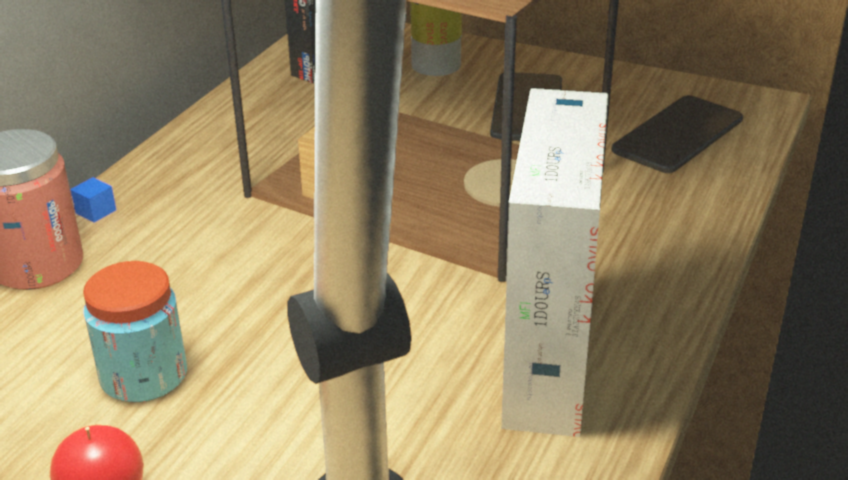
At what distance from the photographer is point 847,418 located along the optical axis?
2185mm

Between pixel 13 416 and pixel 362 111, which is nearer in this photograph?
pixel 362 111

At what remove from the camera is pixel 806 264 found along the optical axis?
2.600m

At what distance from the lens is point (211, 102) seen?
1325mm

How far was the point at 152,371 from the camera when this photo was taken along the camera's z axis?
0.886m

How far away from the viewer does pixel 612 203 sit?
1.138m

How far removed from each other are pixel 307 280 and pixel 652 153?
1.316 feet

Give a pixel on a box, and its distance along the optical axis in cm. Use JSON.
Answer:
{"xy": [552, 261], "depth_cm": 78.1}

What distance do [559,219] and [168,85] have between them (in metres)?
0.746

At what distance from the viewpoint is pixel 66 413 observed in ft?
2.938

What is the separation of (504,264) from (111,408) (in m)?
0.355

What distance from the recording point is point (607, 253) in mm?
1067

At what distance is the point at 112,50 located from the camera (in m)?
1.261

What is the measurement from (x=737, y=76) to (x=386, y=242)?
964 millimetres

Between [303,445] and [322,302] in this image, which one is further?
[303,445]

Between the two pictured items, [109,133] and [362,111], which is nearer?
[362,111]

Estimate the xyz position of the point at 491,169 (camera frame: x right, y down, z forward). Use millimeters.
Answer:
(69, -72, 1175)

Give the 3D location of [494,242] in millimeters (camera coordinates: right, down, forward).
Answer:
(66, 2, 1073)

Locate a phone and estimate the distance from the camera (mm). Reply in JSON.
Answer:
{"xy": [677, 134], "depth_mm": 1234}
